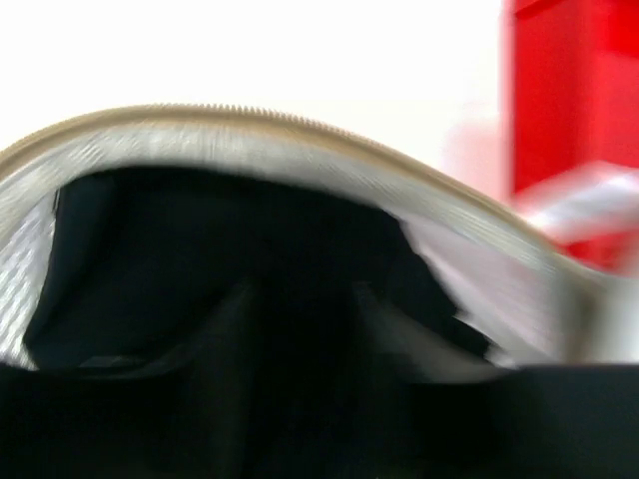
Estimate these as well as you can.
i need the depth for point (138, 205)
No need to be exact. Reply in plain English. From the viewpoint of this photo, point (138, 205) is 5 inches away.
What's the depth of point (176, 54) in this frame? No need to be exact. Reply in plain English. The z-distance from the camera to point (176, 54) is 9 inches.
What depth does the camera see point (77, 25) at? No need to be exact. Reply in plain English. In this image, the depth of point (77, 25) is roughly 8 inches.
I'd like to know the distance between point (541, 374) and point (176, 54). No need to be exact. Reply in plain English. As the crow flies, point (541, 374) to point (176, 54) is 10 inches.
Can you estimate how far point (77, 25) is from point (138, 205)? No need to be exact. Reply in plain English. A straight line from point (138, 205) to point (77, 25) would be 5 inches long.
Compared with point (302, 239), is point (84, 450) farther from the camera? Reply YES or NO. NO.
